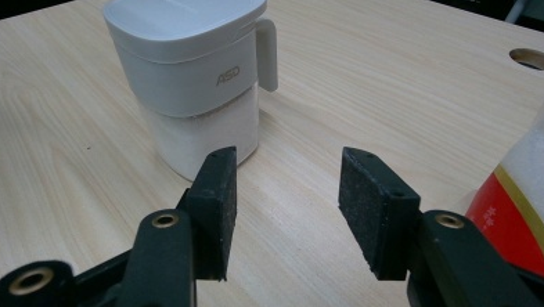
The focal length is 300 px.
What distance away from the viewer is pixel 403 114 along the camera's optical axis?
282 mm

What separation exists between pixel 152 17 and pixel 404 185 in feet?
0.490

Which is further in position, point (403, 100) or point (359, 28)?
point (359, 28)

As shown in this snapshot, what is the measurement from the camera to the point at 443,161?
244 mm

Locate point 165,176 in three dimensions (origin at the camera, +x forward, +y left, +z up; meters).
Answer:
(0.227, 0.081, -0.017)

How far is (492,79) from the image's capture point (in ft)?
1.062

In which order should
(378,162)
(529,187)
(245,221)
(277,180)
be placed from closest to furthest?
1. (378,162)
2. (529,187)
3. (245,221)
4. (277,180)

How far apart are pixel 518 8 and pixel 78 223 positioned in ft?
5.544

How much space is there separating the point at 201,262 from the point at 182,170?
5.98 inches

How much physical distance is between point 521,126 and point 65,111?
1.374ft

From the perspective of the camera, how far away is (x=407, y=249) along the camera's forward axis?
0.076 m

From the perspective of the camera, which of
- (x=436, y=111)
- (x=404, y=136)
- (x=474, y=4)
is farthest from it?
(x=474, y=4)

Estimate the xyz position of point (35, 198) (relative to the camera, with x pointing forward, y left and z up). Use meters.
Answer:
(0.212, 0.172, -0.033)

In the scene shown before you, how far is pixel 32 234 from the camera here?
193mm

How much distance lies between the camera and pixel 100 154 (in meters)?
0.241

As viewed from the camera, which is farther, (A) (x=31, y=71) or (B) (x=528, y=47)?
(B) (x=528, y=47)

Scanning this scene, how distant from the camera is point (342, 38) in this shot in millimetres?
379

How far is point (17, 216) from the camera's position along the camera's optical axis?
0.661 ft

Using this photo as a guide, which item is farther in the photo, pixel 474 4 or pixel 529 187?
pixel 474 4

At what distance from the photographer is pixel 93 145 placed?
0.811 ft

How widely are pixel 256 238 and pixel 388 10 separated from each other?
40.1cm

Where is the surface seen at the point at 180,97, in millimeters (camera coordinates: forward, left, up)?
(164, 50, 31)

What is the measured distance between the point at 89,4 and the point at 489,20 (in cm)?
57.8
